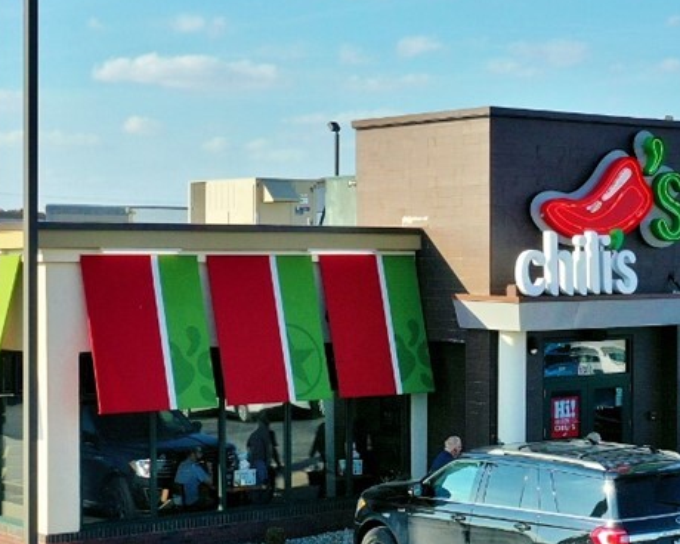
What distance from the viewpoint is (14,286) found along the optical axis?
19111 millimetres

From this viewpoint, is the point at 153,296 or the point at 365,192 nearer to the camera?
the point at 153,296

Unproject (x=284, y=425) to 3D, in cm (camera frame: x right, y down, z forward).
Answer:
(-77, 211, 2084)

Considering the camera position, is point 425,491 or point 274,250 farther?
point 274,250

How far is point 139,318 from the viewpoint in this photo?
1912cm

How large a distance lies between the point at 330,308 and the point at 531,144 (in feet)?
12.7

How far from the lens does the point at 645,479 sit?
15.4m

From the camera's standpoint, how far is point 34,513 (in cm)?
1305

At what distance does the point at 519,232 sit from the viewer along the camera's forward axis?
2199 centimetres

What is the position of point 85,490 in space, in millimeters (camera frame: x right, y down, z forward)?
(-3236, 2762, 19069)

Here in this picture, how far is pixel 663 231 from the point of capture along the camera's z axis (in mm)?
23600

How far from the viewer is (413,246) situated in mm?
22451

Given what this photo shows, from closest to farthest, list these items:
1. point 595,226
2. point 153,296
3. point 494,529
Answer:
point 494,529 → point 153,296 → point 595,226

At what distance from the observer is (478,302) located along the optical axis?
70.4 feet

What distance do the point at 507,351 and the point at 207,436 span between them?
14.7 ft

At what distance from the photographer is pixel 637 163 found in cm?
2337

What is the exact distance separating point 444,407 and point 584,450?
575cm

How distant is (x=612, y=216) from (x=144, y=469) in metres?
8.22

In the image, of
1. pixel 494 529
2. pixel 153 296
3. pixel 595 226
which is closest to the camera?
pixel 494 529

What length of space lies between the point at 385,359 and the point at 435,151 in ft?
10.7

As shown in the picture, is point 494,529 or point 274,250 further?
point 274,250

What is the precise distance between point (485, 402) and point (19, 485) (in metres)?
6.60

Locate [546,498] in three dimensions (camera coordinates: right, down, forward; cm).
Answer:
(218, 239, 1590)
